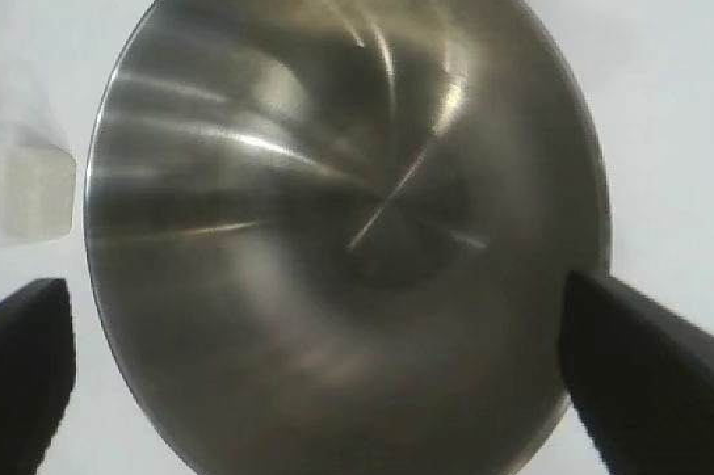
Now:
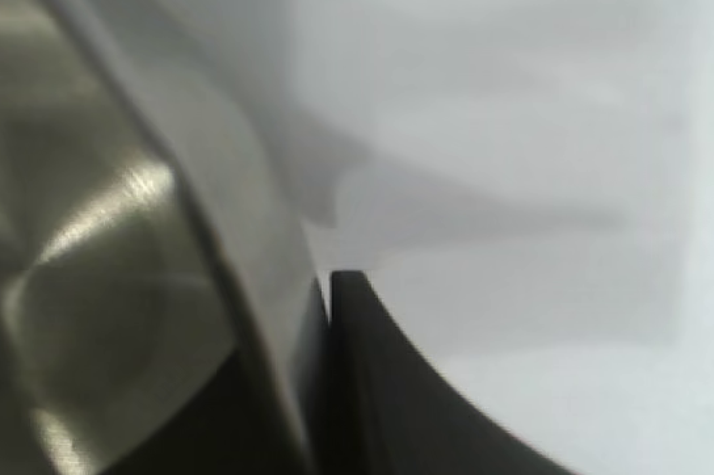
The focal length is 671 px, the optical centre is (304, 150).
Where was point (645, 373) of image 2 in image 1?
out of view
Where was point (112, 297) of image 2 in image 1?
[417, 242]
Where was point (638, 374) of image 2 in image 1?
out of view
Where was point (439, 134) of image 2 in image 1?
[618, 167]
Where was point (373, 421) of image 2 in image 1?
on the gripper
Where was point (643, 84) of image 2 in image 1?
out of view
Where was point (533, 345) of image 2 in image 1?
[674, 297]
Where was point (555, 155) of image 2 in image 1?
[690, 181]
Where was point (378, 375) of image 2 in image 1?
on the gripper
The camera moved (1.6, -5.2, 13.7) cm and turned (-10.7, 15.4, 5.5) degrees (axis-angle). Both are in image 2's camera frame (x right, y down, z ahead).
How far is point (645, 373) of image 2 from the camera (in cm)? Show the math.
Match in image 1: out of view, so can't triangulate
Depth by eye ≈ 15.2 cm
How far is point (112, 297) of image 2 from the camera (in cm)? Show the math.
Match in image 1: (417, 242)
Lens distortion: small
With the camera's turn undone = (417, 242) rotated by (10.7, -15.4, -5.5) degrees = (237, 113)
Disparity in y = 113 − 297 = -184 px
Pixels from centre = 113 − 150 = -37 px
Depth = (focal length × move down − pixels from centre × move ahead) ÷ disparity = (671 × (-5.2) − (-37) × 13.7) ÷ (-184) = (-3489.2 − (-506.9)) ÷ (-184) = -2982.3 ÷ (-184) = 16.2 cm
